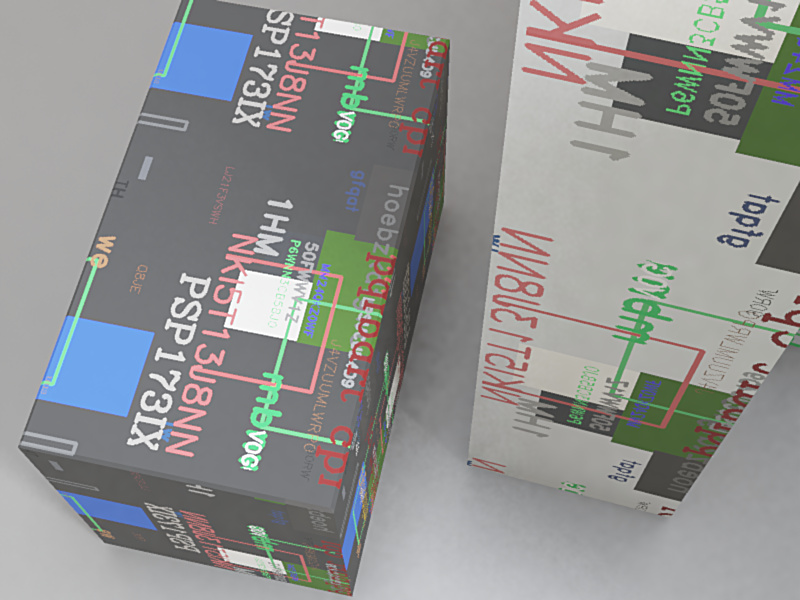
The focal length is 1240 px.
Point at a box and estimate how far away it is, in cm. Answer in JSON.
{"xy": [252, 296], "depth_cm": 25.9}
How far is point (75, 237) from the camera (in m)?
0.354
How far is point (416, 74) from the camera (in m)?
0.283
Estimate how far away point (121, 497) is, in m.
0.266
